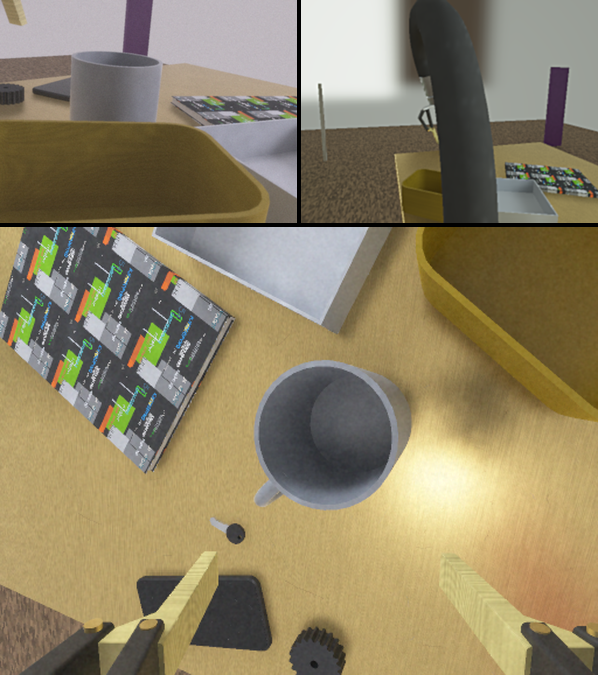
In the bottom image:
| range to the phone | 13.2 inches |
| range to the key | 12.7 inches |
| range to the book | 13.0 inches |
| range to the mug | 10.8 inches |
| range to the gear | 11.6 inches |
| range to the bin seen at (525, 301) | 8.5 inches |
